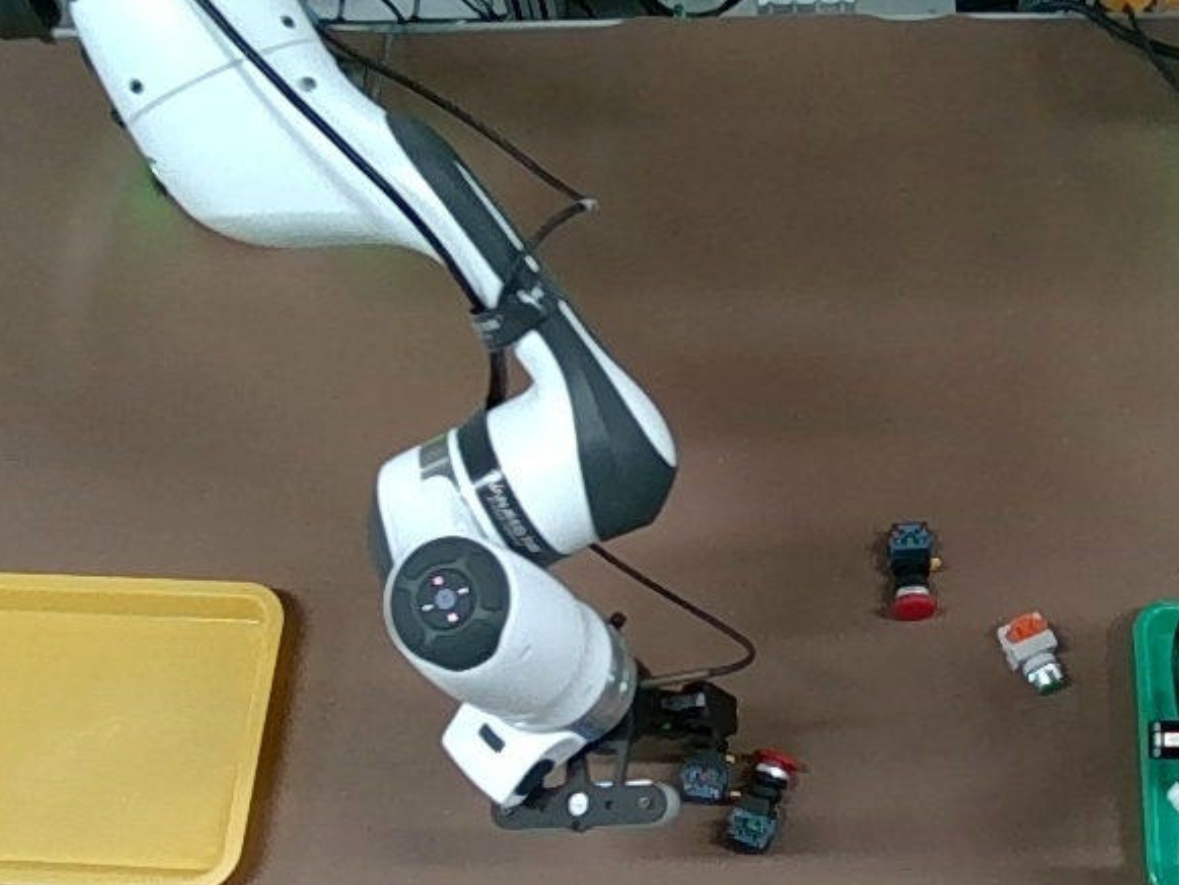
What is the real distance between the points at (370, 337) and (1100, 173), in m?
0.719
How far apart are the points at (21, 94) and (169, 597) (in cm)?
60.9
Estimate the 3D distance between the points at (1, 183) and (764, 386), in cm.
79.1
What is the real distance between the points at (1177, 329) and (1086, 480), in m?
0.183
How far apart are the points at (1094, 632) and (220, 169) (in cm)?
75.6
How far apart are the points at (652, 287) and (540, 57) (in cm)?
30.5
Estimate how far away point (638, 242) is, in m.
1.266
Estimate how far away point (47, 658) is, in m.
1.133
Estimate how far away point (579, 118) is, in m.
1.313
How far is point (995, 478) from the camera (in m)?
1.177
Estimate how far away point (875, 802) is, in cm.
107.8
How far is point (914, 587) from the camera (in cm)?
111.0
